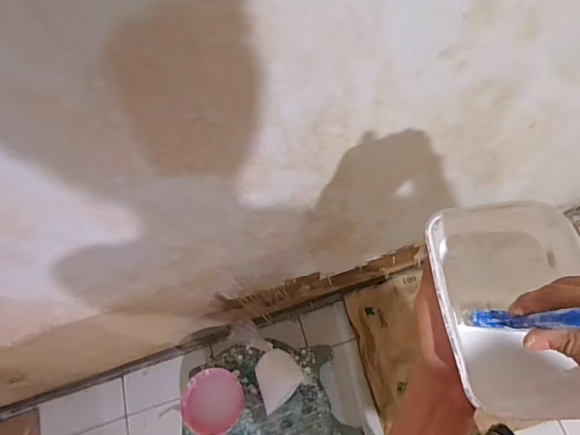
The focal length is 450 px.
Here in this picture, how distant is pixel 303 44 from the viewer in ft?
1.495

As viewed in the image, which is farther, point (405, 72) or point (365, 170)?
point (365, 170)

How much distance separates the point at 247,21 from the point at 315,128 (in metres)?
0.211

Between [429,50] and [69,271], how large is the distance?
2.158 ft

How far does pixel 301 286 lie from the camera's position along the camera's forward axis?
4.156 feet

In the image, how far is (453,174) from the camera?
2.845 feet

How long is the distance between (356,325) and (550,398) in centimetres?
108.9

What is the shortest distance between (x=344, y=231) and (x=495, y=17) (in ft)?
1.849

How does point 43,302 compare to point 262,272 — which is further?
point 262,272

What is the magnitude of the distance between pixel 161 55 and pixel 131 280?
1.900 feet

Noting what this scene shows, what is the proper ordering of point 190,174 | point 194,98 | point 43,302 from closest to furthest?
point 194,98 < point 190,174 < point 43,302

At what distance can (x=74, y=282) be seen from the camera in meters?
0.800

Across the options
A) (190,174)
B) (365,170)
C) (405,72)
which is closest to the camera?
(405,72)

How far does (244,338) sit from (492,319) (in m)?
0.929

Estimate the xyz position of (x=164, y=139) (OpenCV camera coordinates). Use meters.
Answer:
(-0.148, -0.093, 0.527)

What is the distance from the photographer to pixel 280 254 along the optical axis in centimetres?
102.0

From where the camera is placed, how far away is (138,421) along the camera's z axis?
1440 millimetres

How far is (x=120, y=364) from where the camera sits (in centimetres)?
137.1

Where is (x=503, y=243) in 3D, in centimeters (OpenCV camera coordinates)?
(20.1, 2.3, 42.2)

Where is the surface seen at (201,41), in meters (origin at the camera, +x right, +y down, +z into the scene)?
(-0.083, -0.165, 0.409)

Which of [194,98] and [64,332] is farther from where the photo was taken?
[64,332]

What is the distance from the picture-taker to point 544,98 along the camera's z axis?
0.719m

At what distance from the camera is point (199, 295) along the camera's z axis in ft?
3.542
